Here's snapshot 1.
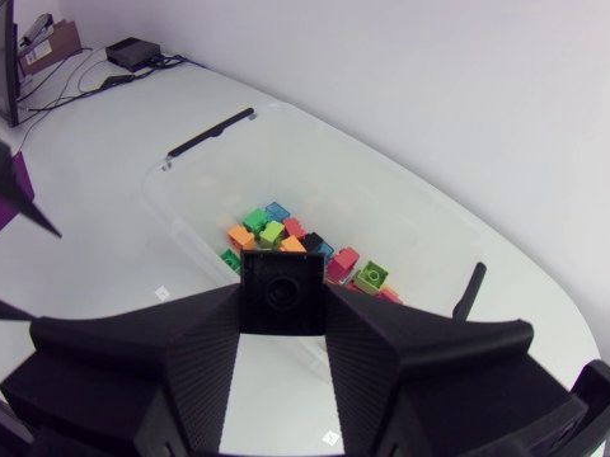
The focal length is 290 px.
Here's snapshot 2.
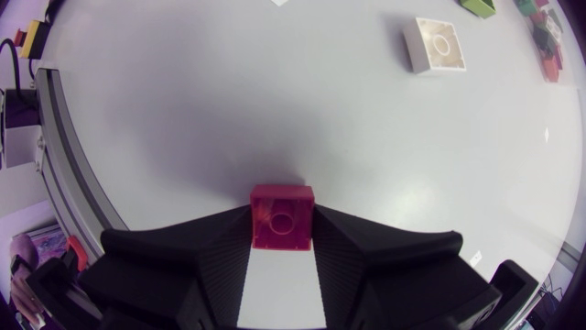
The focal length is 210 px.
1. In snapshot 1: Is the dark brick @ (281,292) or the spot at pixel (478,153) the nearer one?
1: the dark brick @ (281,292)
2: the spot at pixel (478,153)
1
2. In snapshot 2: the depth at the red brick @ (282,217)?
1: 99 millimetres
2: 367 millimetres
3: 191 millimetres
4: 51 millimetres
1
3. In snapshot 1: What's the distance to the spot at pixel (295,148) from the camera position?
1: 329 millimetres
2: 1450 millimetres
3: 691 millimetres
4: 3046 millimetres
1
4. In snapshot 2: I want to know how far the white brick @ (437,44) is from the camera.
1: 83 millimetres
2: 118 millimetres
1
